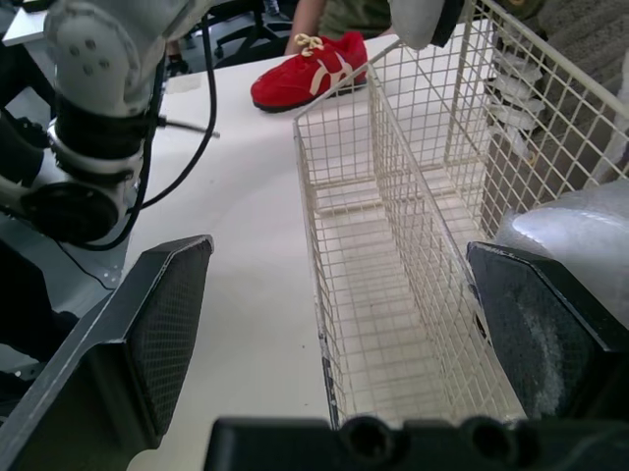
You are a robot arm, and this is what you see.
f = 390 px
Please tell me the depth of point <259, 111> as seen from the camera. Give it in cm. The depth is 56.5 centimeters.
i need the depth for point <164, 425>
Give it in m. 0.070 meters from the camera.
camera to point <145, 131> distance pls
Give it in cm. I'd say 27.3 centimeters.
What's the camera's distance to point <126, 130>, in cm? 25.9 centimeters.
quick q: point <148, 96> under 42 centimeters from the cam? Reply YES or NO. YES
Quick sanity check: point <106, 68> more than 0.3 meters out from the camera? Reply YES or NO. NO
